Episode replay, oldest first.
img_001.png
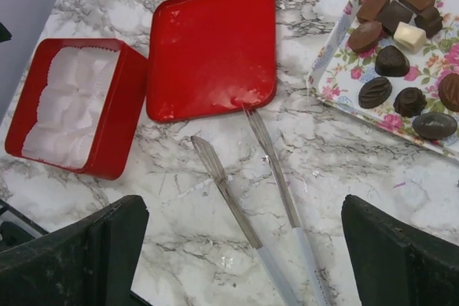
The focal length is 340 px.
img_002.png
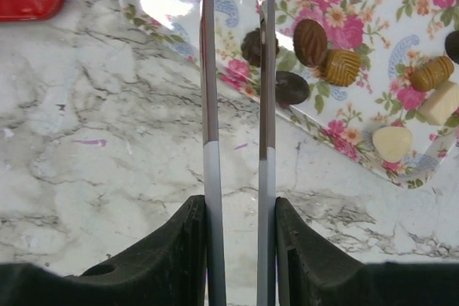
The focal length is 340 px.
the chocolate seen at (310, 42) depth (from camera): 256 mm
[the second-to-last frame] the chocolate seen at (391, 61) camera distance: 335 mm
